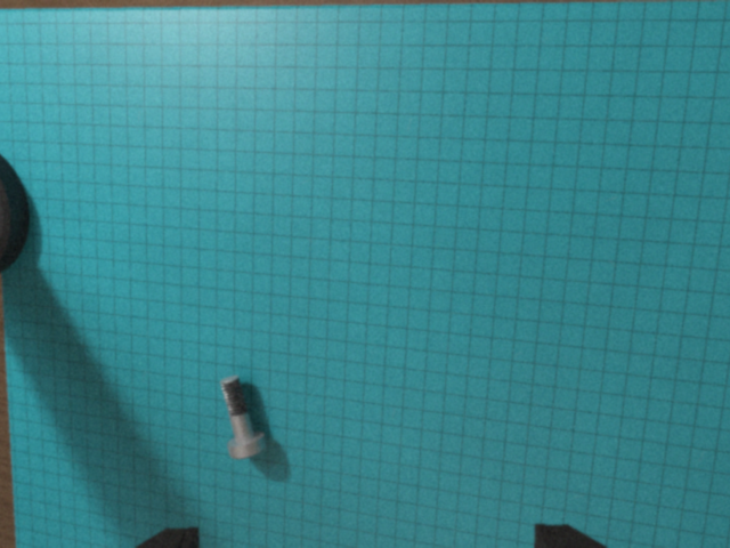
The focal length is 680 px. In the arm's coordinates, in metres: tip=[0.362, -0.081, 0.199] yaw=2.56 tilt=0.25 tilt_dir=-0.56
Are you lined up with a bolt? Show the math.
Bolt: pixel (241, 422)
Going straight down, the gripper lands at: (471, 306)
Offset right in the picture ≈ -0.133 m
Offset up in the picture ≈ -0.072 m
Picture right, in the arm's axes = (cos(yaw), sin(yaw)) = (cos(2.56), sin(2.56)) = (-0.836, 0.549)
Picture up, in the arm's axes = (-sin(yaw), cos(yaw)) = (-0.549, -0.836)
Move = offset right × picture right + offset up × picture up = -0.133 × (-0.836, 0.549) + (-0.072) × (-0.549, -0.836) = (0.151, -0.013) m
Target = tip + move = (0.362, -0.081) + (0.151, -0.013) = (0.513, -0.094) m
Length of the move = √(0.151² + (-0.013)²) = 0.152 m
Lined up (within 0.02 m)? 0.152 ≥ 0.02, so no
